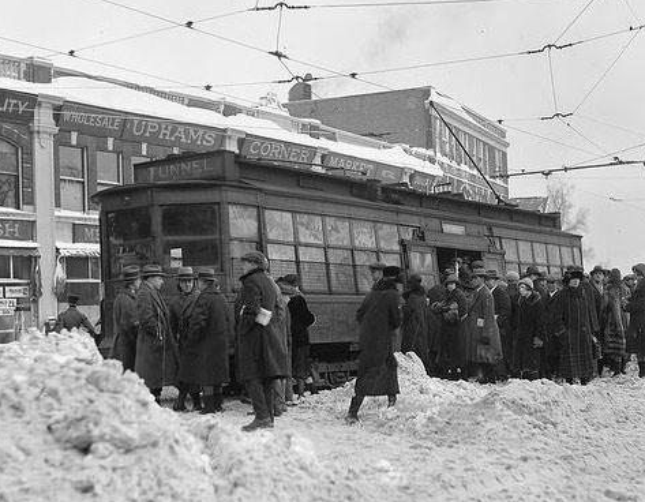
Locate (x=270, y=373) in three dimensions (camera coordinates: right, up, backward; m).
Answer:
(-0.49, -1.16, -9.54)

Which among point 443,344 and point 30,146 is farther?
point 30,146

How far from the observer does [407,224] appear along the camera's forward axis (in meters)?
17.0

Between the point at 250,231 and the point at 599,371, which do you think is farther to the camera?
the point at 599,371

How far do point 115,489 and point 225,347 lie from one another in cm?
517

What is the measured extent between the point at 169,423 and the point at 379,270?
351 inches

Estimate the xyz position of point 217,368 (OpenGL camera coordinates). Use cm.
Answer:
(-117, -131, -1116)

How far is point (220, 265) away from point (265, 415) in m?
4.18

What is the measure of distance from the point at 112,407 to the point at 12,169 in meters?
20.2

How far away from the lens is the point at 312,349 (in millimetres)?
14707

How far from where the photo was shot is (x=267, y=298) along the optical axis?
977 cm

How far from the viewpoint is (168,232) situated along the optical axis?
13434mm

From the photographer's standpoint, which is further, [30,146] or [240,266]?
[30,146]

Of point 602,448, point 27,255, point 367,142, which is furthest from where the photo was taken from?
point 367,142

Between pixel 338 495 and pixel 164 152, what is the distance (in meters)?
23.3

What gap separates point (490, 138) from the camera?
51.0m

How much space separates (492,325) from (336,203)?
3.02 meters

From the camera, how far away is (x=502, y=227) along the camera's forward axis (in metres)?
20.7

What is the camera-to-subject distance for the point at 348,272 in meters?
15.2

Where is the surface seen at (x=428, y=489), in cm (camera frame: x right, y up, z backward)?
(73, -164, -692)

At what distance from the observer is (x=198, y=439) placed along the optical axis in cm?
732

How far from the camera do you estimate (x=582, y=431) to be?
31.3 ft

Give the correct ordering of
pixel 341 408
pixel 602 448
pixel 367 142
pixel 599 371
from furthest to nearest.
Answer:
pixel 367 142 > pixel 599 371 > pixel 341 408 > pixel 602 448
